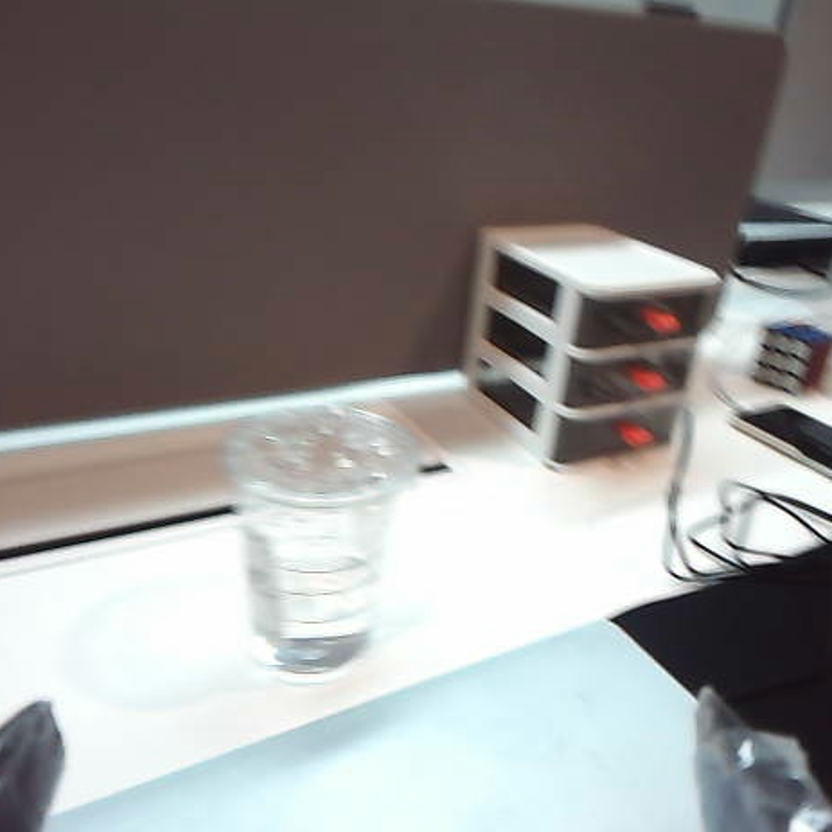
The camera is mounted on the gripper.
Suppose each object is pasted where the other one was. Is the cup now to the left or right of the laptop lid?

right

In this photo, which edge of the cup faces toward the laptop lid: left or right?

right

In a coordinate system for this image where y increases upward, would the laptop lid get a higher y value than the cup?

no

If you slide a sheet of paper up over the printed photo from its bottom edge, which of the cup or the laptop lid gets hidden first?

the laptop lid

